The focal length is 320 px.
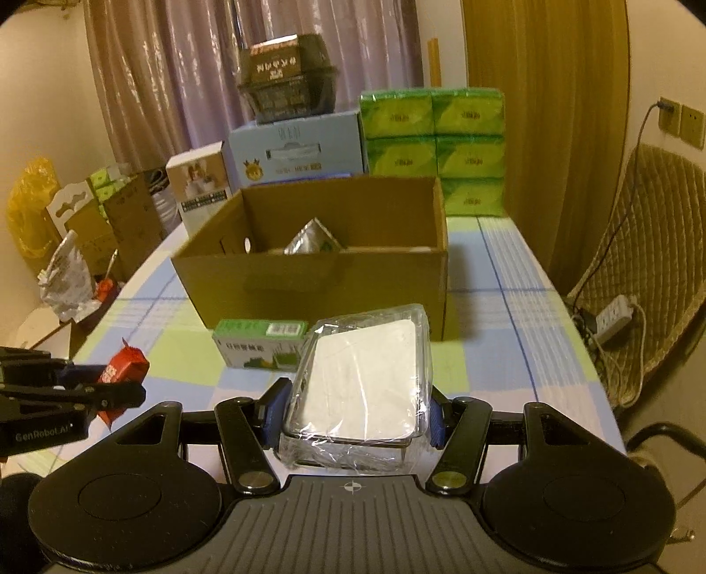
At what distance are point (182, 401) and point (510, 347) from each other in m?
0.408

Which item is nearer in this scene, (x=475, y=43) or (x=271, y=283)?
(x=271, y=283)

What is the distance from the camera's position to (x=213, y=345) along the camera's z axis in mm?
430

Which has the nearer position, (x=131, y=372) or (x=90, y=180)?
(x=131, y=372)

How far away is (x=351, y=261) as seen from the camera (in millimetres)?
330

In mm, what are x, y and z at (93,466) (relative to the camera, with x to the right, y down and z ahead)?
(-55, 34, 48)

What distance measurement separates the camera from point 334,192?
1.651 ft

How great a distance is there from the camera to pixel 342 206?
1.698 feet

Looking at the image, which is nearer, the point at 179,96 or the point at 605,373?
the point at 605,373

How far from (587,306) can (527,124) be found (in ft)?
1.660

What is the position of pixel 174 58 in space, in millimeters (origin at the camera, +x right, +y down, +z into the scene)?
(-922, -1279, 1159)

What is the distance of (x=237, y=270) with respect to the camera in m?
0.365

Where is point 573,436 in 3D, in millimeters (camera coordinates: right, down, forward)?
(57, 34, 66)

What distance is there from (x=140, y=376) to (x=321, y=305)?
22.4 cm

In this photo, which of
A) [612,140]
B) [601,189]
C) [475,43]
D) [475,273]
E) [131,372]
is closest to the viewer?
[131,372]

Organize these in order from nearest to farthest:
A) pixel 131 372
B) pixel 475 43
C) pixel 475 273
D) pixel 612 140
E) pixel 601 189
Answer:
pixel 131 372, pixel 475 273, pixel 475 43, pixel 612 140, pixel 601 189

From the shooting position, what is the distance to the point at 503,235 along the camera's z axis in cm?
55.7

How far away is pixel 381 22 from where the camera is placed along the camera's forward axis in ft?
3.513

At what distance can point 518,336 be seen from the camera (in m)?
0.377

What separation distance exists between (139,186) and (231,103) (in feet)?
2.022

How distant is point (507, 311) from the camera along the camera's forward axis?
41.5 cm

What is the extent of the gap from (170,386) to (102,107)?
205.8 cm

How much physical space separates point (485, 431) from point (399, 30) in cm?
162.3
